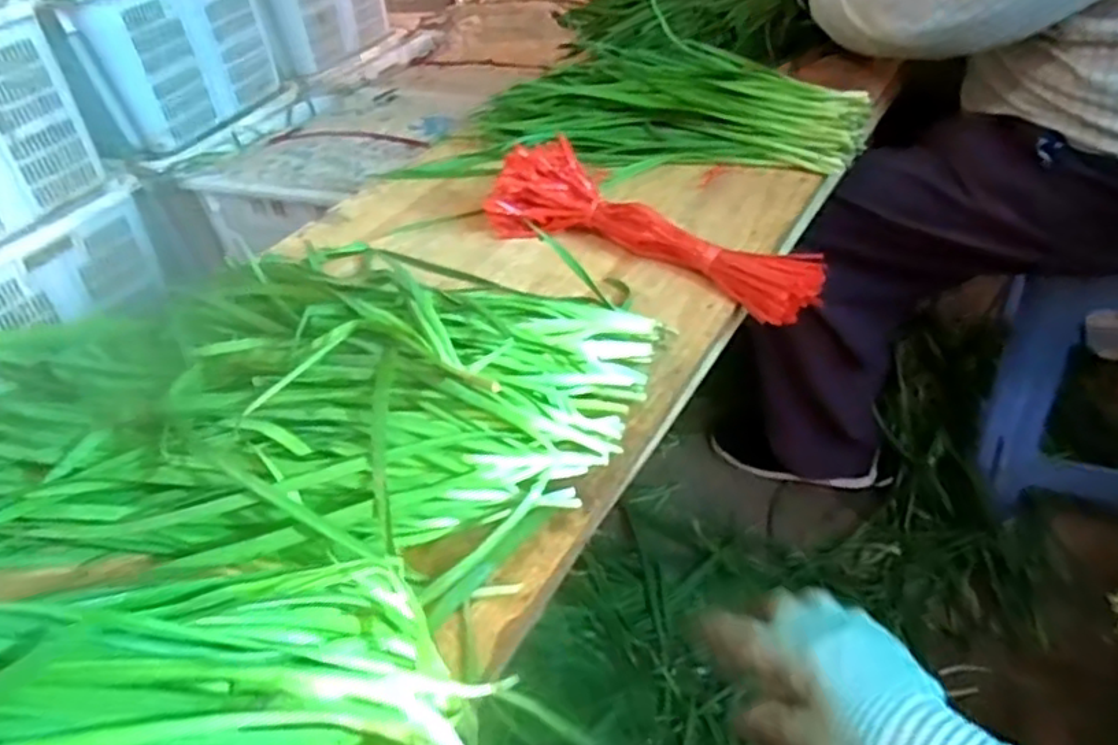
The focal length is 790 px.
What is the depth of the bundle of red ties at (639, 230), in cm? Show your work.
Edge pixels: (497, 175), (825, 282)
Real size ≈ 28.9 cm
Size in pixels = √((825 − 497)² + (282 − 175)²) = 345 px
Distance = focal length × real size / size in pixels = 790 × 28.9 / 345 = 66.2 cm
